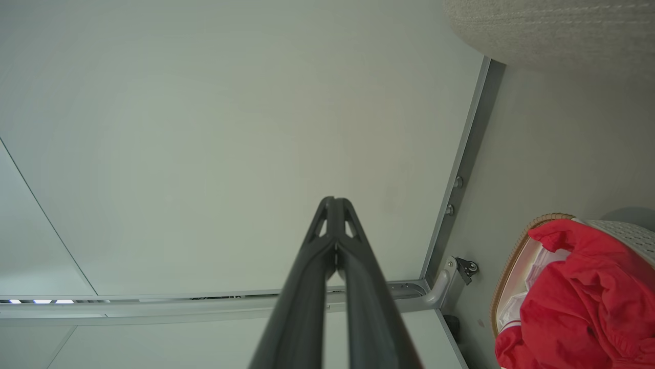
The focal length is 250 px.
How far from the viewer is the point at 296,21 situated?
515 millimetres

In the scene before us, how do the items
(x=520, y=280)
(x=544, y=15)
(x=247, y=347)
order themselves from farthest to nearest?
(x=247, y=347)
(x=520, y=280)
(x=544, y=15)

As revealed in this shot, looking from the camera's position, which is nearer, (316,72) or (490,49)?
(490,49)

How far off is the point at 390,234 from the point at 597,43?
28.32 inches

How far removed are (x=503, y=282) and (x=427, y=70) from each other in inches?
18.49

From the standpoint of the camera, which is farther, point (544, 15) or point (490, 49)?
point (490, 49)

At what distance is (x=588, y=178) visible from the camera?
42.1cm

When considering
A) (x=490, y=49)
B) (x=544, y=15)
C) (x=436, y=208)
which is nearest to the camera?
(x=544, y=15)

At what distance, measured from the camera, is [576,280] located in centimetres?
28.1

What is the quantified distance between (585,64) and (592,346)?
345 mm

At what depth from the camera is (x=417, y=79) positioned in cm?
59.0

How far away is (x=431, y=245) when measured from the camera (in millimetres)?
859

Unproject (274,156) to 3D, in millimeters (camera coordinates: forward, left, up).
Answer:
(649, 137, 72)

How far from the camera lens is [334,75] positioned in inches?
22.49

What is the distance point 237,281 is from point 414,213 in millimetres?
632

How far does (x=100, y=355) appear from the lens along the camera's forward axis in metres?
0.638

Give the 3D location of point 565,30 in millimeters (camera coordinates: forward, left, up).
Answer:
(164, -165, 107)

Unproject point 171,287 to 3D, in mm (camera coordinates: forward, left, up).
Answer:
(836, 529, -352)

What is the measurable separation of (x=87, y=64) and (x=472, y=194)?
1.015 meters

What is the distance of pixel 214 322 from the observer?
2.435 feet

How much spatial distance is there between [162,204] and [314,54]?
559 millimetres

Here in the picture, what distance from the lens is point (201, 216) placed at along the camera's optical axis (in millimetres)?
709

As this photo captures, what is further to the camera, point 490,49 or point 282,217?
point 282,217
